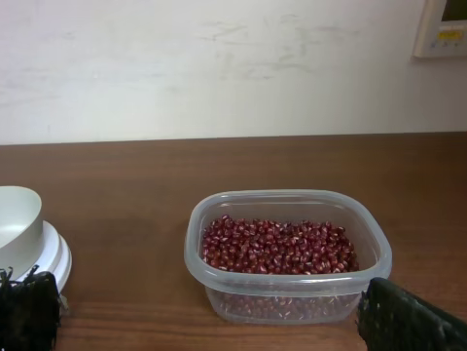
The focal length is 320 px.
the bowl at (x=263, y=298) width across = 155 mm
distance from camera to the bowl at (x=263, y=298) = 236 mm
